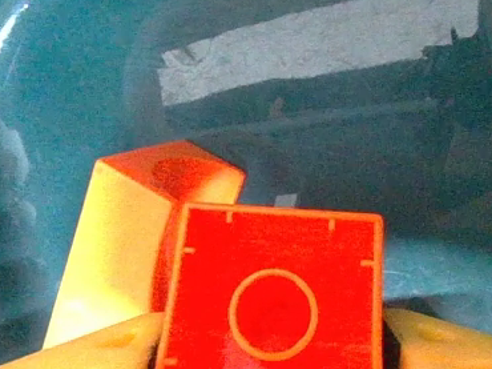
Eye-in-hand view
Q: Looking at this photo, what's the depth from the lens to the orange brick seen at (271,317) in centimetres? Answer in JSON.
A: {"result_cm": 7.6}
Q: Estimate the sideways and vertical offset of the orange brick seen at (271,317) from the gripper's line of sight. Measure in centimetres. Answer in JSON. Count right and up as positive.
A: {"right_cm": -0.1, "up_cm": 1.6}
